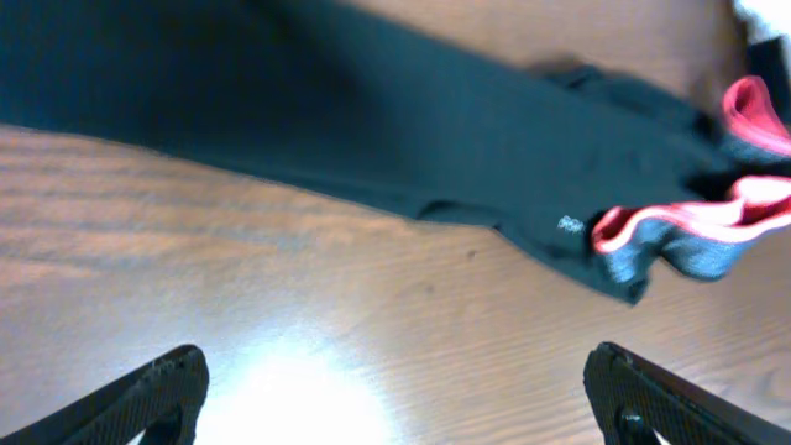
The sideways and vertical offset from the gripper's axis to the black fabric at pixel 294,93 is 6.1 centimetres left and 3.7 centimetres up.
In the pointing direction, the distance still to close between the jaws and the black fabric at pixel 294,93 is 17.6 centimetres.
